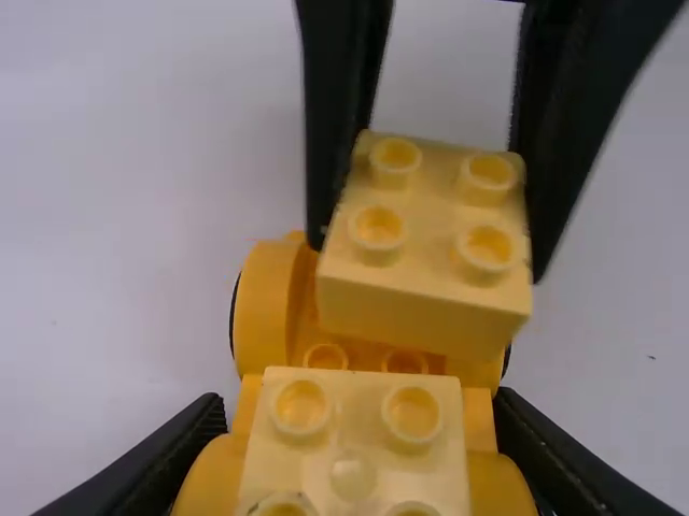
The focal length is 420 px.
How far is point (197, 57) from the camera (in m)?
0.204
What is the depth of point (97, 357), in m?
0.110
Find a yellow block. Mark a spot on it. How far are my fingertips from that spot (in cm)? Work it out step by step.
Where the fingertips would meet: pixel (355, 414), depth ~ 9.5 cm
Yellow block: pixel (424, 271), depth ~ 6.5 cm
Forward = object depth - fingertip depth = 6.5 - 9.5 = -3.0 cm
Right of the fingertips ~ 1.0 cm
Down from the fingertips ~ -3.3 cm
Straight-line distance = sqrt(forward**2 + right**2 + down**2) = sqrt((-3.0)**2 + 1.0**2 + (-3.3)**2) = 4.6 cm
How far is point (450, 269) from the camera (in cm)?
6.5
